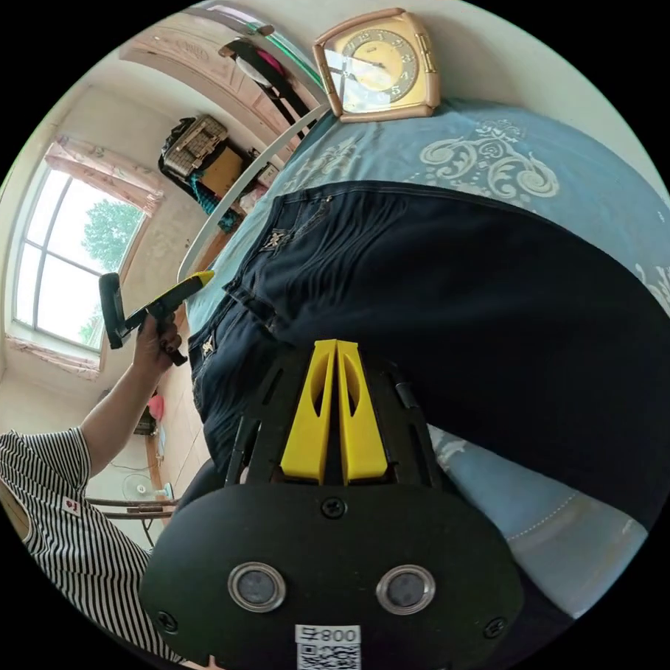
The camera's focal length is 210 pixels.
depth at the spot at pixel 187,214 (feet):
7
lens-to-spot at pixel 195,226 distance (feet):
7
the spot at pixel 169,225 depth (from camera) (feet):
6
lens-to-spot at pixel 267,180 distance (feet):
5
